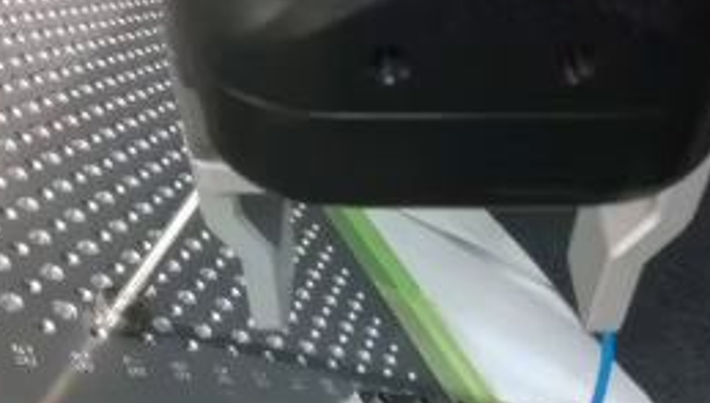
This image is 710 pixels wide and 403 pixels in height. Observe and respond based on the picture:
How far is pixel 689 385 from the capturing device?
689 millimetres

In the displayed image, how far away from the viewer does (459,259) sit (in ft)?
2.093

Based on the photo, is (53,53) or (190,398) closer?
(190,398)

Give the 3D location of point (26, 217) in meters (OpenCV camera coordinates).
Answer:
(-0.127, 0.007, 0.326)

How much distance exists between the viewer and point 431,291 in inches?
21.30

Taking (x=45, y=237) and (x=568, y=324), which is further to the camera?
(x=568, y=324)

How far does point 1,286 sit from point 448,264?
377 millimetres

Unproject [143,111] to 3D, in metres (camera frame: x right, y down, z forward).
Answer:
(-0.119, -0.051, 0.479)

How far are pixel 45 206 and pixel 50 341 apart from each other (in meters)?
0.079

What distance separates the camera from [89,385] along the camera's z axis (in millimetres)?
272

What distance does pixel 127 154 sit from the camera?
42.2cm

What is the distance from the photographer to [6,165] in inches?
13.68

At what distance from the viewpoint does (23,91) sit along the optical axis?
408 millimetres

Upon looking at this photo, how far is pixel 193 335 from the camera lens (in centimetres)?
33.1

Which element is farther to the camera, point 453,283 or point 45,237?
point 453,283

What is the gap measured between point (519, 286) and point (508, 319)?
96mm

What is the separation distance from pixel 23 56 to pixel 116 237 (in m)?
0.142

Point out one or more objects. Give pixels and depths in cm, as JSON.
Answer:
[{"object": "thin plain post", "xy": [154, 259], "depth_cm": 29.8}]
